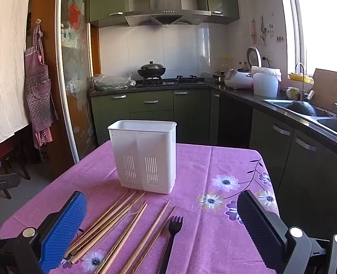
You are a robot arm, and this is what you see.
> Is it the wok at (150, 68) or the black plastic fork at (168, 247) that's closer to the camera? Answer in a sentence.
Between the wok at (150, 68) and the black plastic fork at (168, 247), the one that comes first in depth is the black plastic fork.
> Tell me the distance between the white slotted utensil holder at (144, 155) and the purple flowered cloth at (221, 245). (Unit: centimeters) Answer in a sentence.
The straight-line distance between the white slotted utensil holder at (144, 155) and the purple flowered cloth at (221, 245) is 23.7 centimetres.
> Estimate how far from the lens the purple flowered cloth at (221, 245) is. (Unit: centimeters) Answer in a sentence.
The purple flowered cloth at (221, 245) lies at roughly 27.4 centimetres from the camera.
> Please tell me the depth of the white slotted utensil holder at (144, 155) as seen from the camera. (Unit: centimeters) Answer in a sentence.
Measured from the camera, the white slotted utensil holder at (144, 155) is 38.8 centimetres away.
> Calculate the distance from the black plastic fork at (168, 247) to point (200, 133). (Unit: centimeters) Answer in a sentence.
Measured point to point, the black plastic fork at (168, 247) and point (200, 133) are 186.4 centimetres apart.
